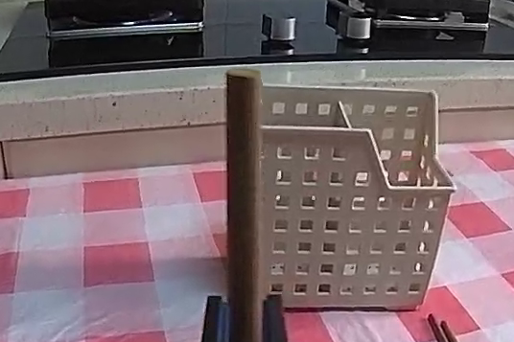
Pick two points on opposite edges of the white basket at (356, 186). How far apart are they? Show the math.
Actual size ≈ 16.0 cm
Opposite edges: (355, 308), (358, 89)
Apparent size = √((358 − 355)² + (308 − 89)²) = 219 px
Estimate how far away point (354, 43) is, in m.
0.73
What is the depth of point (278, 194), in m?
0.38
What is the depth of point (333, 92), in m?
0.43
